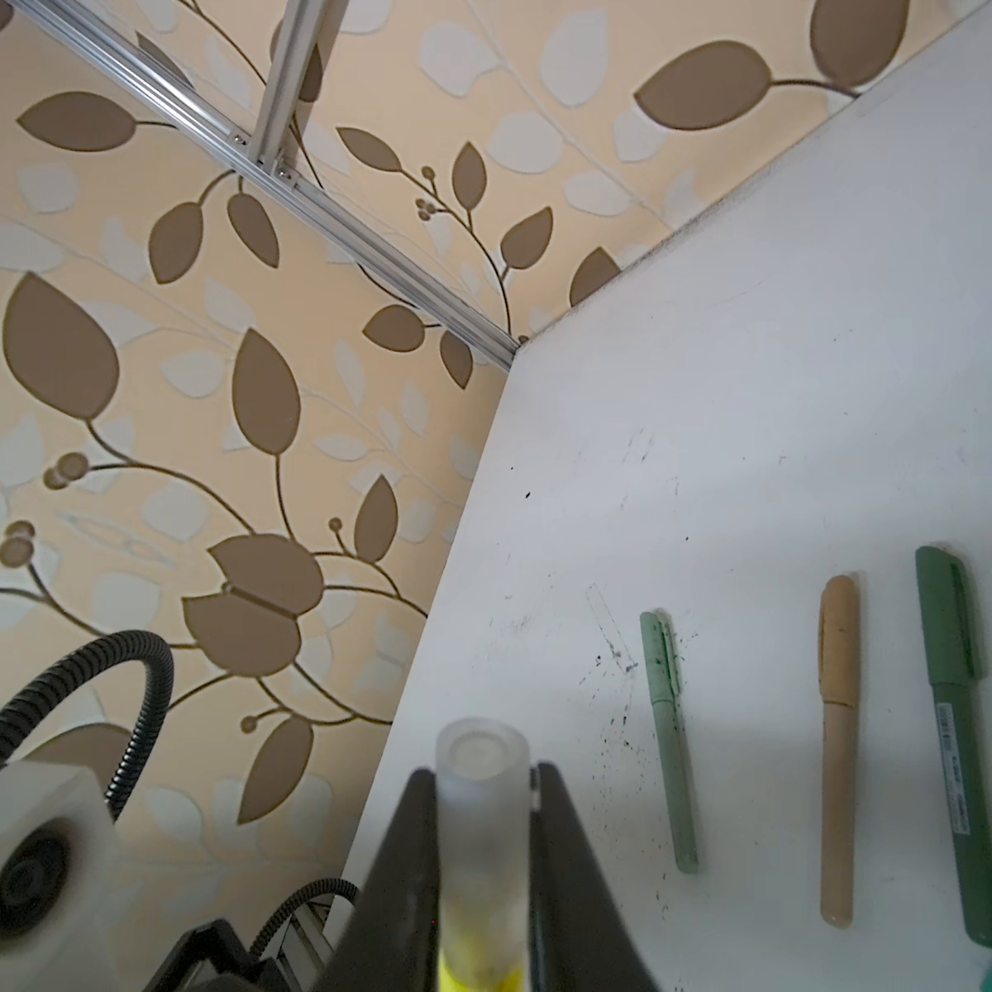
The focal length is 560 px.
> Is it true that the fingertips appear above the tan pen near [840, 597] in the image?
No.
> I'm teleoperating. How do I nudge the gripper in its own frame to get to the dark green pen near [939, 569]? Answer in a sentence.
The hand-frame displacement from the fingertips to the dark green pen near [939, 569] is 20 cm to the right, 5 cm down and 14 cm forward.
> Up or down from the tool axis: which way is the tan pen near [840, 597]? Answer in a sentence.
In the tool frame, the vertical direction toward the tan pen near [840, 597] is down.
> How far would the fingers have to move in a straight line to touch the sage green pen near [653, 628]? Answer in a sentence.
The sage green pen near [653, 628] sits 29 cm from the gripper's fingertips.
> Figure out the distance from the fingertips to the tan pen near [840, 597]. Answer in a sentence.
Right now, the tan pen near [840, 597] is 25 cm from the gripper tips.
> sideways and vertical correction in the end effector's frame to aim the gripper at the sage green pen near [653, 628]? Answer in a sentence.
The in-plane displacement from the gripper axis to the sage green pen near [653, 628] amounts to 11 cm to the right and 15 cm down.
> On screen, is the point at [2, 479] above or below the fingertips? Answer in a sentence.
The point at [2, 479] appears above the fingertips in the shot.
